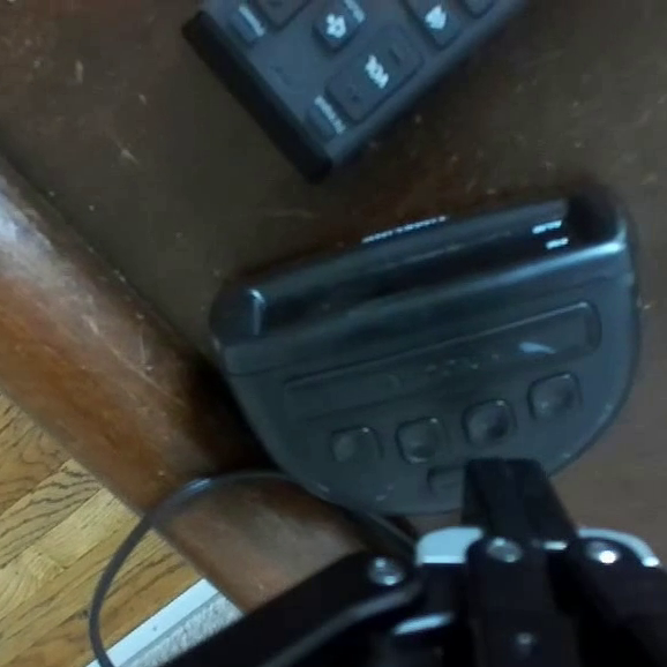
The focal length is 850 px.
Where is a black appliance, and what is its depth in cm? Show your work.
Pixel: (432, 380)
Opposite edges: (254, 429), (637, 294)
Span in the image = sqrt((637 - 254)^2 + (429 - 294)^2) = 406 px
Physical span: about 8.8 cm
Depth = focal length * physical span / span in the image = 850 * 8.8 / 406 = 18.4 cm
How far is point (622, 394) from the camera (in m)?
0.19
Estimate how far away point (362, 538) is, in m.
0.24
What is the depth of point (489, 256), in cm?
18.3
